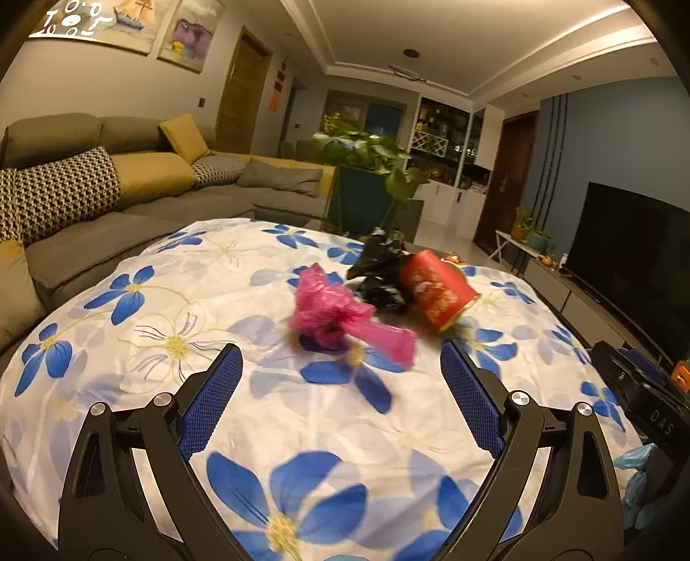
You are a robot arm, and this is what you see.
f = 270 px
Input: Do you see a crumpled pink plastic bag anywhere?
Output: Yes
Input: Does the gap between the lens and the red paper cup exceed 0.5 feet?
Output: Yes
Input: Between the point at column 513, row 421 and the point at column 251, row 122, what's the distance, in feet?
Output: Approx. 12 feet
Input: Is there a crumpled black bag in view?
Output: Yes
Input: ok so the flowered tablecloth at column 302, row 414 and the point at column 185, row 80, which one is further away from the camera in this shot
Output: The point at column 185, row 80
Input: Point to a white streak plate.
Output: Can't see any white streak plate
